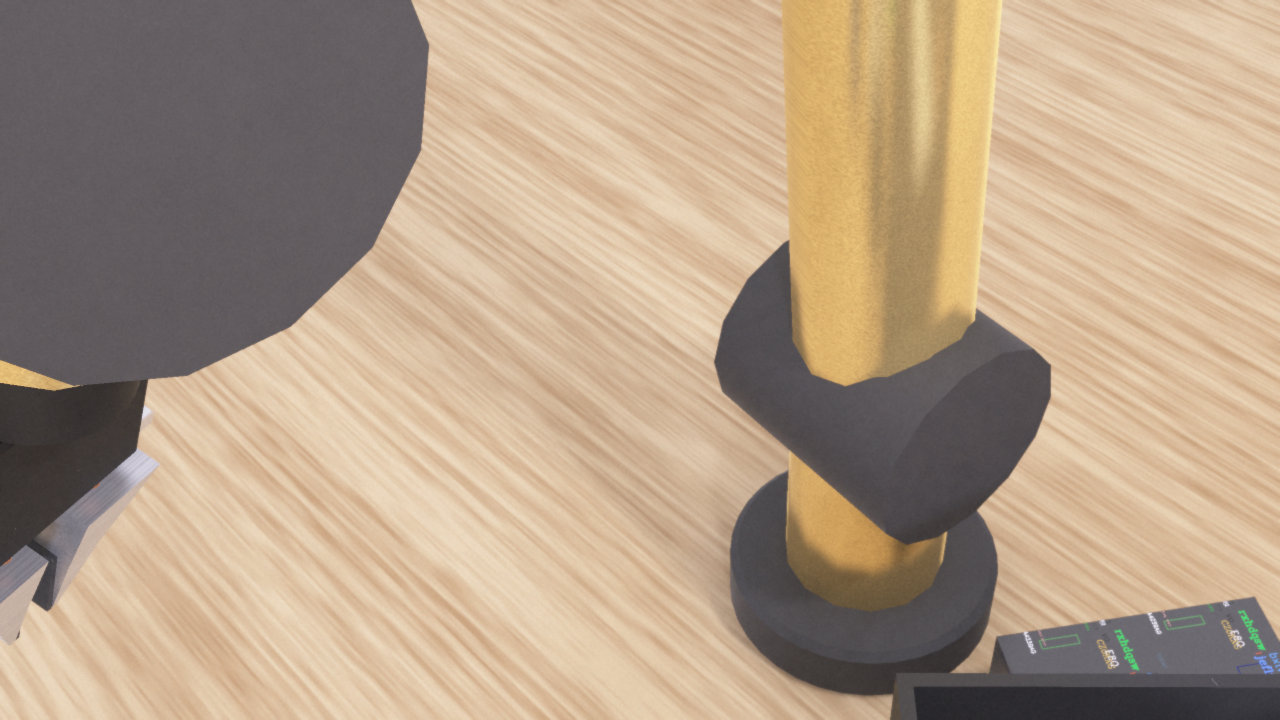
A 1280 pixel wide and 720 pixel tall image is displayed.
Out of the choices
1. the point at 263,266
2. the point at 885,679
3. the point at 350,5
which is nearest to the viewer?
the point at 350,5

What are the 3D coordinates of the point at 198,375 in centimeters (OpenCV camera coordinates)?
(-27.3, 1.0, 96.4)

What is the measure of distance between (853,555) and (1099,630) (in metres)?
0.117

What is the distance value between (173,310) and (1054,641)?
0.521 metres

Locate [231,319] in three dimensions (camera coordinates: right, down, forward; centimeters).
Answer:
(-8.2, -0.8, 31.2)

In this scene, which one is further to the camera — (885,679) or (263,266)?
(885,679)

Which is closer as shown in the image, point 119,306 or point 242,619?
point 119,306

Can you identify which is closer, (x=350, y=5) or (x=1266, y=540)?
(x=350, y=5)

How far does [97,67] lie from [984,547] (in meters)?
0.616

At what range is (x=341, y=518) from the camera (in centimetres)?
87.6

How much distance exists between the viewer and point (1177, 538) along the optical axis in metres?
0.843

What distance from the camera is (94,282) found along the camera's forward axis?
0.941 feet

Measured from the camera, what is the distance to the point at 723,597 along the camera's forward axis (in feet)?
2.709

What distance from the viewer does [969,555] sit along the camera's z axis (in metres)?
0.796

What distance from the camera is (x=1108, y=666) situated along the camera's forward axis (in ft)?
2.317

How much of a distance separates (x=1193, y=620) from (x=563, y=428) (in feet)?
1.212

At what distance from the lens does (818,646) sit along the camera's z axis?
2.495 feet

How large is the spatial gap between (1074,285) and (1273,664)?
344 mm

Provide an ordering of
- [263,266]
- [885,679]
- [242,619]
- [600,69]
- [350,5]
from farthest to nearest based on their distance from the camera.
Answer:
1. [600,69]
2. [242,619]
3. [885,679]
4. [263,266]
5. [350,5]

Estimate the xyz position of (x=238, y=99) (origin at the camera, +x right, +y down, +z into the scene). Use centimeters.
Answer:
(-7.3, -4.8, 28.4)

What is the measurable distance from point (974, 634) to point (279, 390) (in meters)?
0.441

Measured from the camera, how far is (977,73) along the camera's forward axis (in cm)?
56.0

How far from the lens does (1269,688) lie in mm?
576
